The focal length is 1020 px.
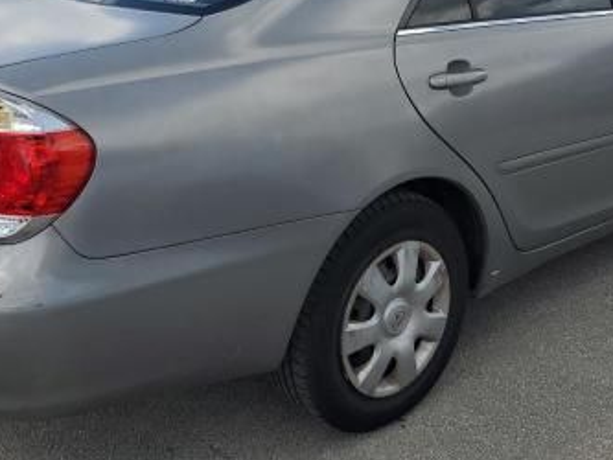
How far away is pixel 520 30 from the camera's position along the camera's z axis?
3130 mm

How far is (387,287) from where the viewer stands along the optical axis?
9.38 feet

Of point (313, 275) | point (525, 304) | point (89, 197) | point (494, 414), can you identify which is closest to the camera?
point (89, 197)

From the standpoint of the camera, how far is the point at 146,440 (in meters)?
2.94

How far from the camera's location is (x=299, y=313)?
2.65 m

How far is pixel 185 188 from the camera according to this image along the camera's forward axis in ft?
7.62

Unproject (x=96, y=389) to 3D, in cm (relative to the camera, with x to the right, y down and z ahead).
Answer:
(-47, 36, 235)

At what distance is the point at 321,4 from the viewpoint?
266 cm

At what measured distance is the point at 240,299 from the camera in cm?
248

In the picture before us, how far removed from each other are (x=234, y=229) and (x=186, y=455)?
0.78m

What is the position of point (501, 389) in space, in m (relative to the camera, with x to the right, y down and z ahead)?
(0.61, 0.49, 3.22)

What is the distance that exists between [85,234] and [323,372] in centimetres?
82

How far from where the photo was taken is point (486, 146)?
2990mm

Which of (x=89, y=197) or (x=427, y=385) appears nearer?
(x=89, y=197)

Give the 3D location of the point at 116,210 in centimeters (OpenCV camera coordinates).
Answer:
(-42, -4, 224)

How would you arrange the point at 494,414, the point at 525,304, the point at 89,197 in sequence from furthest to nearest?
1. the point at 525,304
2. the point at 494,414
3. the point at 89,197

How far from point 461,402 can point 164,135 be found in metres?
1.37

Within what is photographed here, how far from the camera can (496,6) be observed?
123 inches

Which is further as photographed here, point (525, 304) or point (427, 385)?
point (525, 304)

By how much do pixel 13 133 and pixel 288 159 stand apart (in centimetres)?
65

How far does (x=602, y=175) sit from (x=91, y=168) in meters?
1.98

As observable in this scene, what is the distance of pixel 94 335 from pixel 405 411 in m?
1.12
